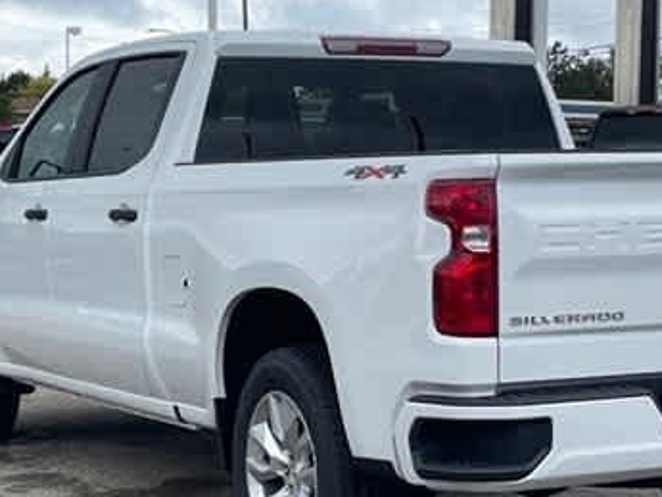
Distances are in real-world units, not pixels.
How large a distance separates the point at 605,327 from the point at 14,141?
4.21m

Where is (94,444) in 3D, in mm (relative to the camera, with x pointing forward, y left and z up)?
(9656, 1230, -1022)

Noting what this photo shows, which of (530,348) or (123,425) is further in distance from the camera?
(123,425)

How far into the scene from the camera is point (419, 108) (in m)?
7.62

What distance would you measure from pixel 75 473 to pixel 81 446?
77cm

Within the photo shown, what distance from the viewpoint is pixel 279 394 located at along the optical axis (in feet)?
20.4

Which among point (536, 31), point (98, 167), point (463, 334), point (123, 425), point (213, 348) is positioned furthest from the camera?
point (536, 31)

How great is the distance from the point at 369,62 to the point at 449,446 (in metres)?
2.60

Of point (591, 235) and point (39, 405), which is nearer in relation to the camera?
point (591, 235)

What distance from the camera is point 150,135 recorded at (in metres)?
7.45

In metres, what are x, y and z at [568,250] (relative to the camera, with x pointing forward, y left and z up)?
(5.36, -0.70, 0.00)

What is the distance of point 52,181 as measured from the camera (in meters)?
8.17

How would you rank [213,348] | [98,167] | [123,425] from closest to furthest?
1. [213,348]
2. [98,167]
3. [123,425]

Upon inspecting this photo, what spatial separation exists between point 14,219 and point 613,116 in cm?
1069

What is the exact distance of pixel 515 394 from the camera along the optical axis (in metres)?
5.34

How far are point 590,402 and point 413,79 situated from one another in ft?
8.51

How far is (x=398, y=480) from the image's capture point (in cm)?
561

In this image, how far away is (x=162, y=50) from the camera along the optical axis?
7.66 meters

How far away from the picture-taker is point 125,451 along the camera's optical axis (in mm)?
9409

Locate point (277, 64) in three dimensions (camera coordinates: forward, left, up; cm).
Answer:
(743, 21, 74)

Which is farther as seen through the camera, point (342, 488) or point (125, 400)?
point (125, 400)

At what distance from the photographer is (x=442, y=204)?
209 inches

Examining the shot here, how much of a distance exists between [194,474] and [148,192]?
2.01 metres
